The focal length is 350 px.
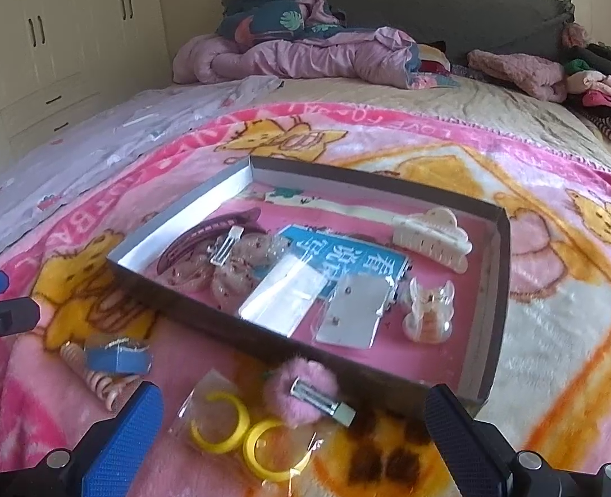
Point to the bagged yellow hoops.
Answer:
(241,431)

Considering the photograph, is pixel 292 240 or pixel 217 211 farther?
pixel 217 211

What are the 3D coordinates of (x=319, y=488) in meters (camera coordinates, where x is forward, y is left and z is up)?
(0.153, -0.009, -0.128)

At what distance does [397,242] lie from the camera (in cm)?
30.7

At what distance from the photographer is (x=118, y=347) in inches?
7.48

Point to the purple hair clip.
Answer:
(192, 240)

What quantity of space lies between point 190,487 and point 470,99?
3.997ft

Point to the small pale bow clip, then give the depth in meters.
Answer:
(429, 310), 0.213 meters

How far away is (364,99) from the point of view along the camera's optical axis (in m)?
0.914

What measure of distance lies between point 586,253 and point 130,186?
1.986 feet

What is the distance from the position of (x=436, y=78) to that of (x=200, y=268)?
1.241 meters

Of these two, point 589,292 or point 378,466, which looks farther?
point 589,292

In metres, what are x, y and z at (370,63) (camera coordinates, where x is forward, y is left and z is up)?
(1.122, -0.240, 0.682)

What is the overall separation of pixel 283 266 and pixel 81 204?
0.400 m

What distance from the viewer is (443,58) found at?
152.6cm

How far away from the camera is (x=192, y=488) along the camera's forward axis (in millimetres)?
152

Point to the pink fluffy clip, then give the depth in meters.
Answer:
[305,394], 0.167 meters

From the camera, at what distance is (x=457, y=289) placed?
0.263 m

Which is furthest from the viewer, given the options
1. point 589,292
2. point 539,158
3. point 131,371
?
point 539,158

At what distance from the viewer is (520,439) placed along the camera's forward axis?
0.155m

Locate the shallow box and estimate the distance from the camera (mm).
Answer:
[493, 329], 197 mm

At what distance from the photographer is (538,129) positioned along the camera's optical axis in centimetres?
77.0
